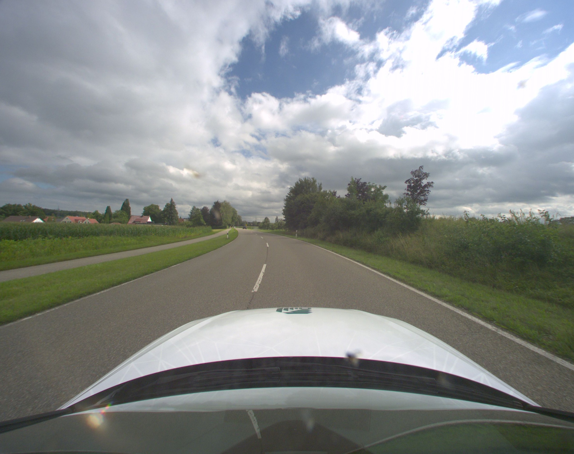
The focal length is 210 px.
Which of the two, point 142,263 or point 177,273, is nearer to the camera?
point 177,273

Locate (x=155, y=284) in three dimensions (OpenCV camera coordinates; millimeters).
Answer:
(-3830, 1642, 6072)

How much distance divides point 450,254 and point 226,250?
12.6 m

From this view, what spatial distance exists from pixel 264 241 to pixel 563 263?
19.5 meters

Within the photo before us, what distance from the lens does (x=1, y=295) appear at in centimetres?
519

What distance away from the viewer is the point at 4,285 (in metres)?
6.03

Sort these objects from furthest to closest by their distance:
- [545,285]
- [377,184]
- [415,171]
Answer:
[377,184], [415,171], [545,285]

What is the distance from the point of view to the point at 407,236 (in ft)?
40.3

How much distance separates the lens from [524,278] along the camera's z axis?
5.40 meters

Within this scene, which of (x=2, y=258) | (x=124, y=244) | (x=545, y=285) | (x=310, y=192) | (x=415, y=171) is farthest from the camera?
(x=310, y=192)

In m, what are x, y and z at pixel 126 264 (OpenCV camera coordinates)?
(-7.25, 1.70, 9.48)

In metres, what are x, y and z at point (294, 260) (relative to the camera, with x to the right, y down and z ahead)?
(0.16, 1.57, 9.93)

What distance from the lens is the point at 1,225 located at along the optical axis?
96.1 ft

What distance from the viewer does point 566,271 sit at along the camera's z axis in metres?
5.22

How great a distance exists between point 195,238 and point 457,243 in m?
31.2

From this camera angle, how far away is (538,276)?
17.7ft

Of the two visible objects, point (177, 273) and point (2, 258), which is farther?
point (2, 258)

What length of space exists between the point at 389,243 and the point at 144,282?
1109cm

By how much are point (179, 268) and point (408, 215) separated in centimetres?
1221

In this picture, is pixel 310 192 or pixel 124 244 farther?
pixel 310 192

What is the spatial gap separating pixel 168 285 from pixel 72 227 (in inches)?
1390

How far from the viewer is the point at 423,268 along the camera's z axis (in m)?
7.77

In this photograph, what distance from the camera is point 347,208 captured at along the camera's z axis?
19668 millimetres
